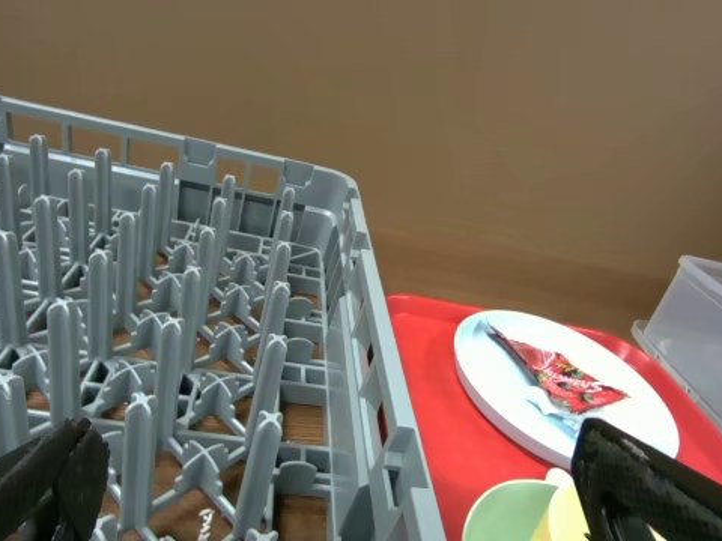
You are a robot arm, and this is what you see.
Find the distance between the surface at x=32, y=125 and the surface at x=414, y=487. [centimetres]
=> It comes to 47.3 cm.
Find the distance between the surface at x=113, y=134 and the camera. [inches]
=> It's about 17.0 in away.
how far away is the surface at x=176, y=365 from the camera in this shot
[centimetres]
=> It's 24.4 cm away.
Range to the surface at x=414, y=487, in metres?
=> Roughly 0.183 m.
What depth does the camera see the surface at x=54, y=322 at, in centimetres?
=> It's about 22.3 cm away.
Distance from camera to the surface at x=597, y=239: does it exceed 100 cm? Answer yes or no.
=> No.
